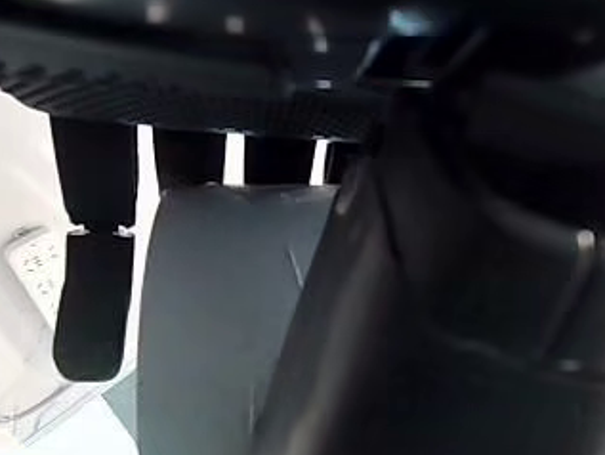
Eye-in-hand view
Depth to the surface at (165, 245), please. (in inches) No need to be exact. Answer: It's roughly 4 inches from the lens.
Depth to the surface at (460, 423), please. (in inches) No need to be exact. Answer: It's roughly 2 inches from the lens.
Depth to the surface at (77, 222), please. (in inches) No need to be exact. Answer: It's roughly 6 inches from the lens.
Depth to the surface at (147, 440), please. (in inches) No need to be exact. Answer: It's roughly 4 inches from the lens.
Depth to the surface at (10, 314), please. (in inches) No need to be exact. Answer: It's roughly 31 inches from the lens.
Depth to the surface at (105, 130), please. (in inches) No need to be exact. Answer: It's roughly 5 inches from the lens.
